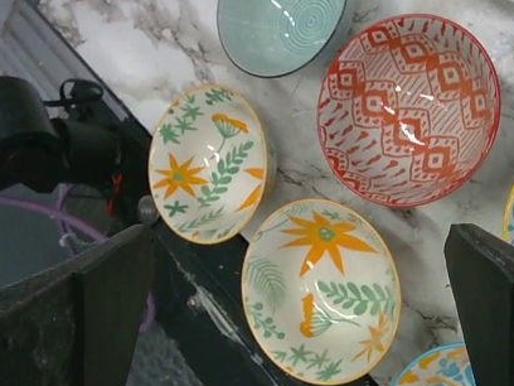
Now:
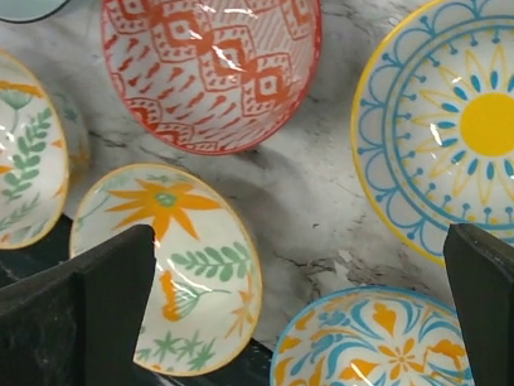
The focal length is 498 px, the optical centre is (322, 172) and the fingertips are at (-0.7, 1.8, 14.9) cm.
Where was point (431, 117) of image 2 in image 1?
out of view
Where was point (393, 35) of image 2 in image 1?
out of view
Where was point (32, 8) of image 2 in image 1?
[263, 66]
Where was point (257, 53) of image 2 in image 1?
[431, 133]
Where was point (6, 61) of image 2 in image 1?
[237, 101]
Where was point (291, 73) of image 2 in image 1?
[458, 155]
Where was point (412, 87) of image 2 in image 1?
out of view
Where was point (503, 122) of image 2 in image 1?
out of view
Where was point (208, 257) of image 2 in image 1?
[348, 291]
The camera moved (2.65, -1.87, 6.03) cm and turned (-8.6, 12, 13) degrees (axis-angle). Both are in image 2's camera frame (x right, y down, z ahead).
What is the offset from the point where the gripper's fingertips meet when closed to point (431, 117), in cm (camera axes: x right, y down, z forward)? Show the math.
Same point in image 1: out of view, so can't triangulate
Depth ≈ 25.3 cm
Right of the camera = (x − centre x) × depth / focal length = (431 − 322) × 25.3 / 498 = 5.5 cm
Down from the camera = (y − centre y) × depth / focal length = (117 − 172) × 25.3 / 498 = -2.8 cm
From the fingertips = (right, down, depth) − fingertips = (5.5, -2.8, 25.3) − (-0.7, 1.8, 14.9) = (6.2, -4.6, 10.4) cm
Between the fingers? no
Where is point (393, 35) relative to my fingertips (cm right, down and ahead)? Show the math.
Same point in image 1: out of view, so can't triangulate
Depth ≈ 20.9 cm
Right of the camera = (x − centre x) × depth / focal length = (393 − 322) × 20.9 / 498 = 3.0 cm
Down from the camera = (y − centre y) × depth / focal length = (35 − 172) × 20.9 / 498 = -5.7 cm
From the fingertips = (right, down, depth) − fingertips = (3.0, -5.7, 20.9) − (-0.7, 1.8, 14.9) = (3.7, -7.5, 6.0) cm
Between the fingers? no
